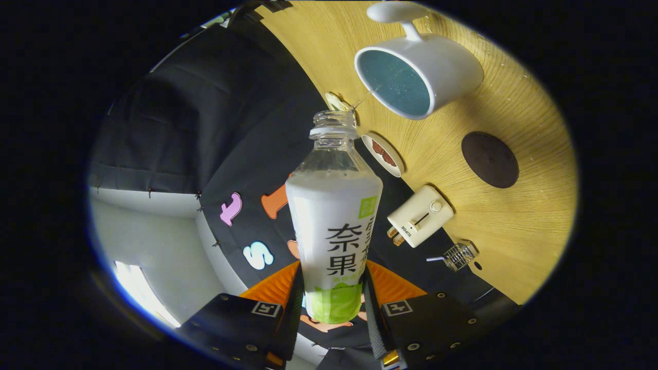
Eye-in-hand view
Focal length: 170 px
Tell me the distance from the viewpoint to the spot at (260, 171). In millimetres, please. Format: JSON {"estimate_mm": 945}
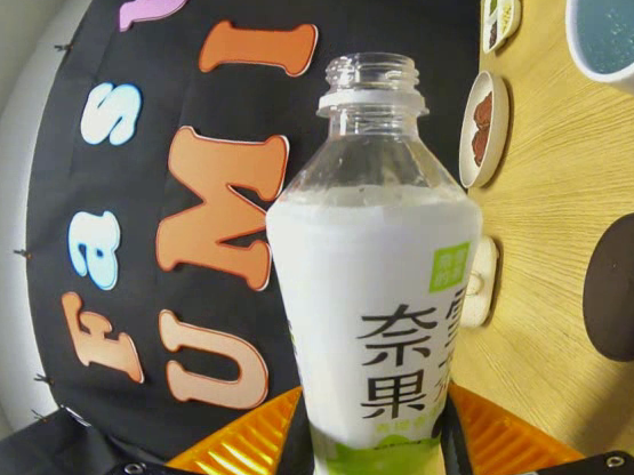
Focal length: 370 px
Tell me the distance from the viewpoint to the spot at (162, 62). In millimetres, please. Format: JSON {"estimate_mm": 809}
